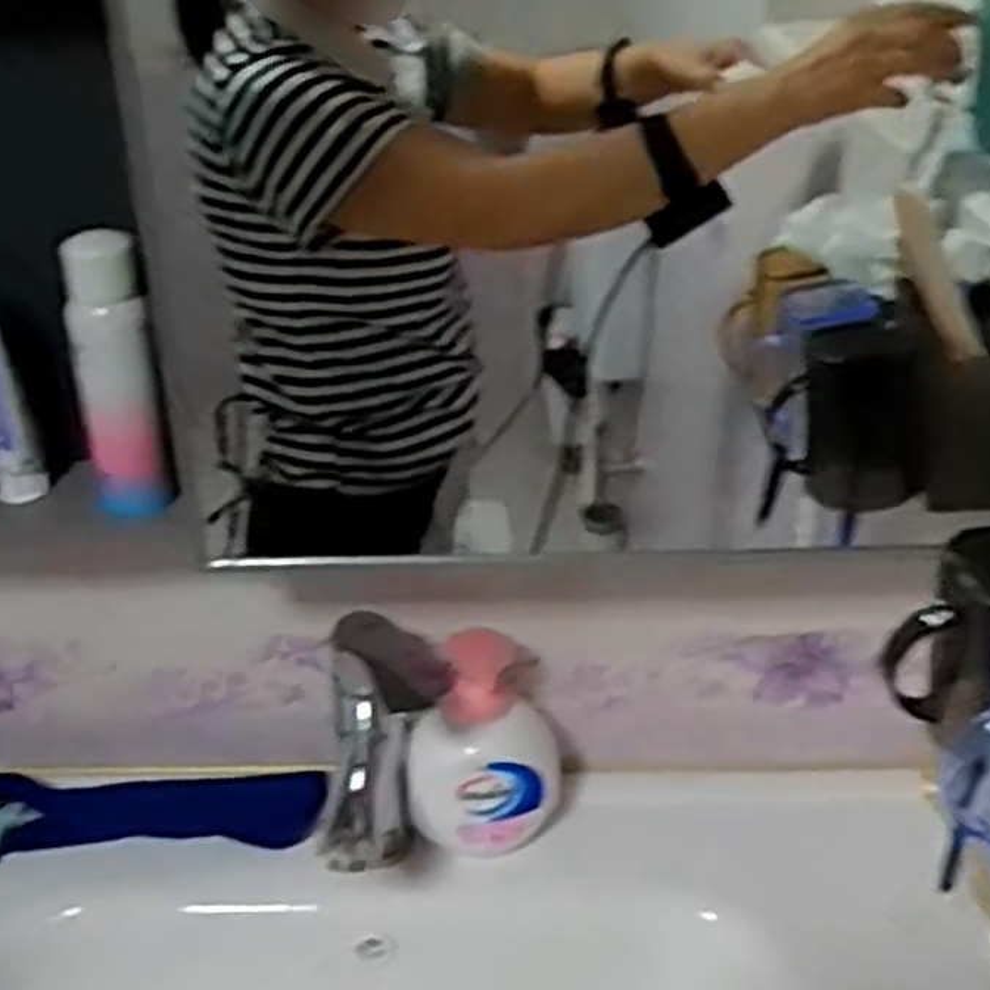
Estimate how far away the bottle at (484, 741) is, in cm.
79.7
